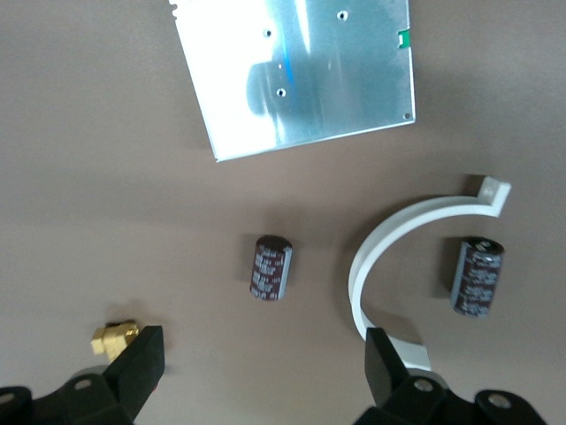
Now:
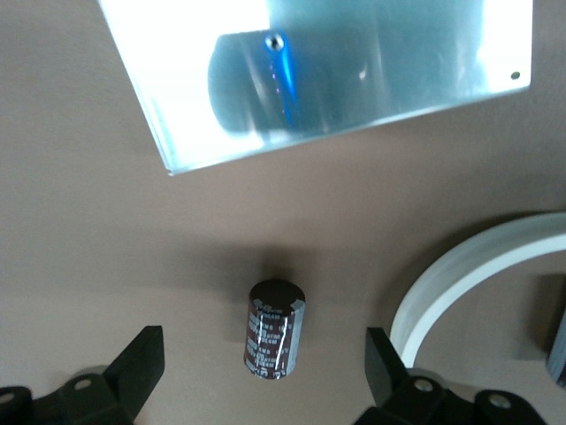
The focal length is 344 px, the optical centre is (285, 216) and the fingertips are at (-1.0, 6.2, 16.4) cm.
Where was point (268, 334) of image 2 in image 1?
[268, 267]
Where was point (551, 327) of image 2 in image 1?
[453, 273]
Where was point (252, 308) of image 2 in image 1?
[258, 250]
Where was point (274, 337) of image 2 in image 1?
[271, 270]
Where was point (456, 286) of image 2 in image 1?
[388, 239]
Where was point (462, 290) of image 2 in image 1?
[391, 242]
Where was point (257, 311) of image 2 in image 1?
[261, 252]
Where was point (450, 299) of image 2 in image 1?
[383, 248]
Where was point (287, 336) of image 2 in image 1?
[280, 269]
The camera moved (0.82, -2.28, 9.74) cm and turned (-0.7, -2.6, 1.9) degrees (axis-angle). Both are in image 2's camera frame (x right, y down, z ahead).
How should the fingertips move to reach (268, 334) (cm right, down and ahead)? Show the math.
In image 1: (268, 267)
Lens distortion: small
Without the rotation = (268, 267) rotated by (0.7, 2.6, -1.9) degrees = (285, 263)
Shift in y = 263 - 334 = -71 px
Pixels from centre = 263 - 216 = 47 px
Depth = (focal length * move down - pixels from centre * move ahead) / shift = (344 * (-2.28) - 47 * 9.74) / (-71) = (-784.32 - 457.78) / (-71) = -1242.1 / (-71) = 17.5 cm
Right of the camera = (x - centre x) * depth / focal length = (268 - 285) * 17.5 / 344 = -0.9 cm
Down from the camera = (y - centre y) * depth / focal length = (334 - 216) * 17.5 / 344 = 6.0 cm
Offset = (right, down, depth) - fingertips = (-0.9, 6.0, 17.5) - (-1.0, 6.2, 16.4) = (0.1, -0.2, 1.1) cm
Is that point where the fingertips would close? maybe
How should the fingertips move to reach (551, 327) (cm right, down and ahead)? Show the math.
In image 1: (453, 273)
Lens distortion: small
Without the rotation = (453, 273) rotated by (0.7, 2.6, -1.9) degrees = (474, 264)
Shift in x = 474 - 551 = -77 px
Pixels from centre = 474 - 285 = 189 px
Depth = (focal length * move right - pixels from centre * move ahead) / shift = (344 * 0.82 - 189 * 9.74) / (-77) = (282.08 - 1840.86) / (-77) = -1558.78 / (-77) = 20.2 cm
Right of the camera ≈ 15.8 cm
Down from the camera ≈ 6.6 cm
Offset = (right, down, depth) - fingertips = (15.8, 6.6, 20.2) - (-1.0, 6.2, 16.4) = (16.8, 0.4, 3.8) cm
Is that point where the fingertips would close? no
